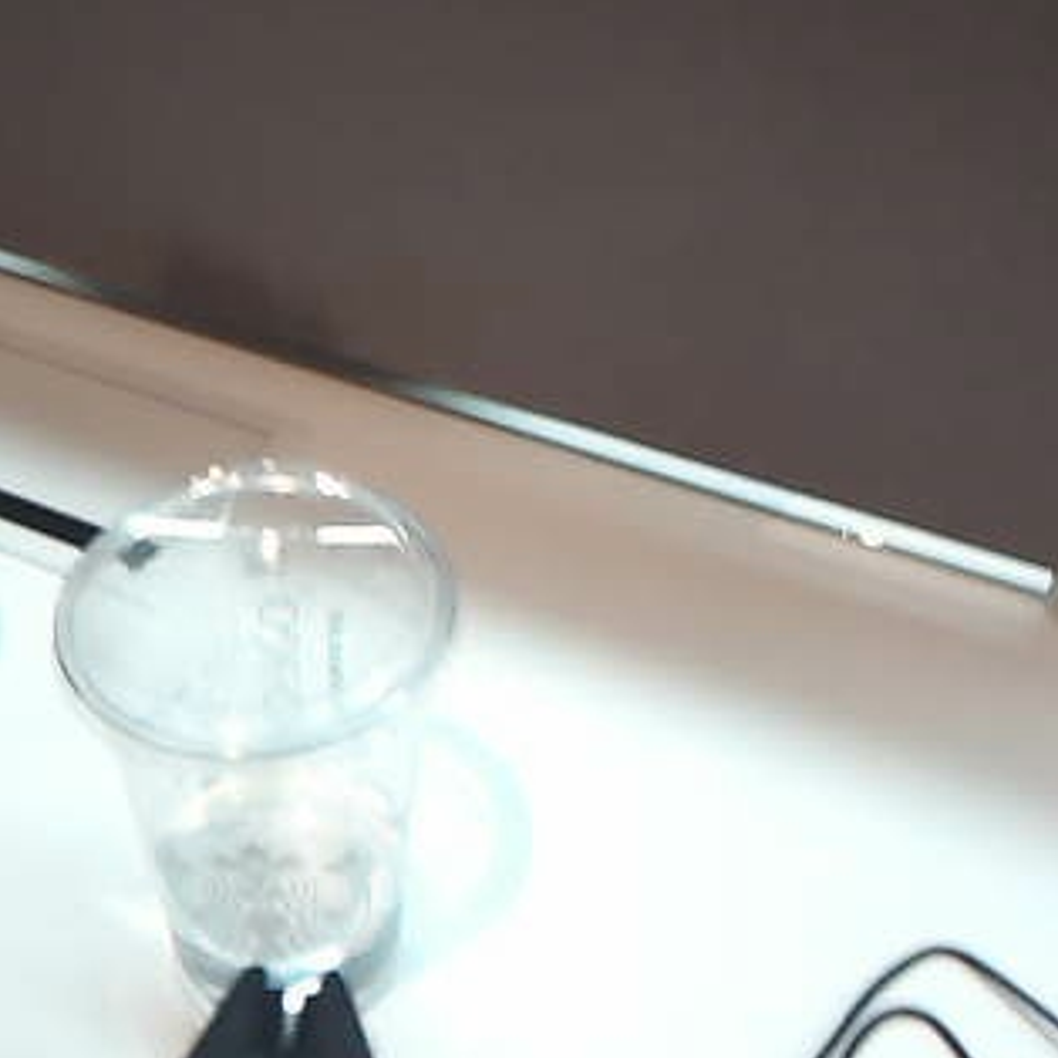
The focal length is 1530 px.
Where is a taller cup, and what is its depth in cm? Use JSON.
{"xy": [254, 719], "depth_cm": 34.0}
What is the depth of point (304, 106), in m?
0.576
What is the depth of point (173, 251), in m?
0.663
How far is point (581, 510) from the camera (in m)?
0.609
